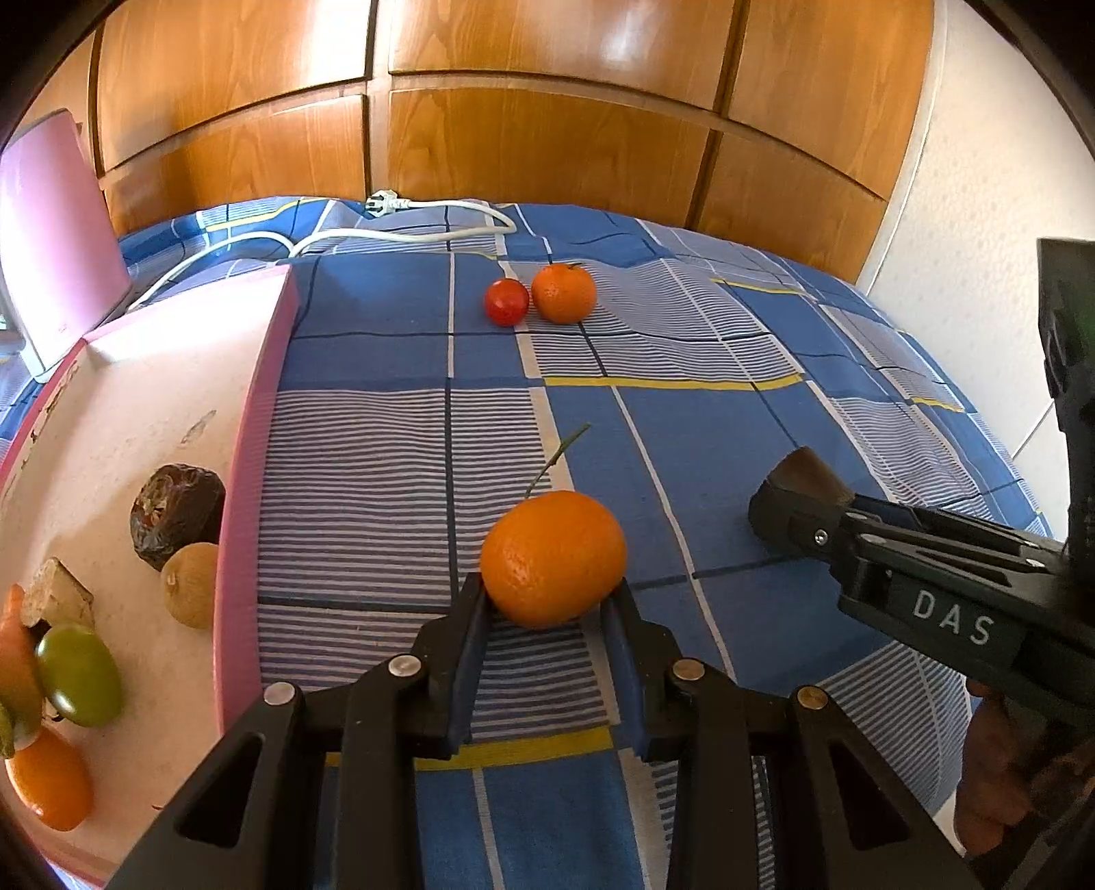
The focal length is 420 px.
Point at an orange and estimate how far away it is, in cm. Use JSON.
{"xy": [553, 558], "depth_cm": 9.8}
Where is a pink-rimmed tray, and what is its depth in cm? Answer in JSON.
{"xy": [247, 480], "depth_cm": 11.1}
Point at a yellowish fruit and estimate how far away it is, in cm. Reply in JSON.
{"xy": [192, 586], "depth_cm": 8.1}
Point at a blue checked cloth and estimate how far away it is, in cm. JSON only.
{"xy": [719, 425], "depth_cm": 18.8}
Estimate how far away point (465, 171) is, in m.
0.35
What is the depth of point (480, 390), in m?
0.18
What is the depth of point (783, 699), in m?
0.07
